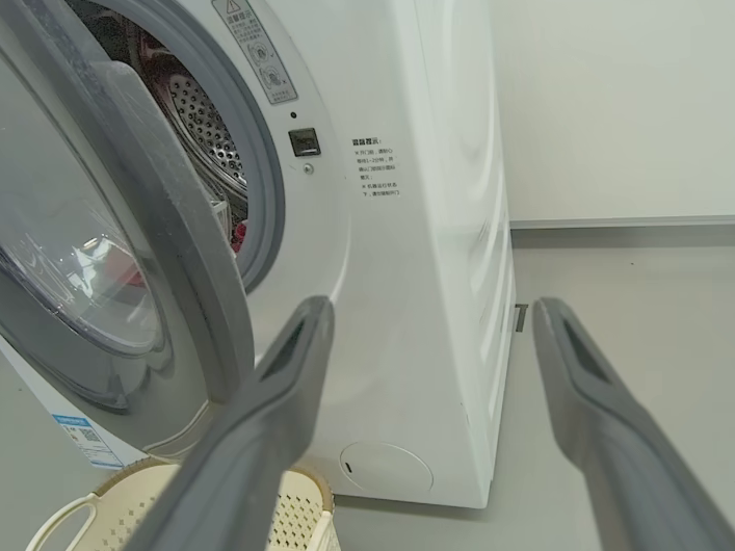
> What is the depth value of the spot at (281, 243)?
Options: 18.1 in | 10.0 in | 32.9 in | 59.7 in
18.1 in
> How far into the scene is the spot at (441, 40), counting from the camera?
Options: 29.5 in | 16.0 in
16.0 in
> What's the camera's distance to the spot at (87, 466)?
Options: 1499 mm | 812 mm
812 mm
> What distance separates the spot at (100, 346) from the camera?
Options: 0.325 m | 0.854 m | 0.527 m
0.527 m
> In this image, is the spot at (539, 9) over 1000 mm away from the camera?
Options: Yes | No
No
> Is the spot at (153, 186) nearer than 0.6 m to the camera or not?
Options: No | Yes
Yes
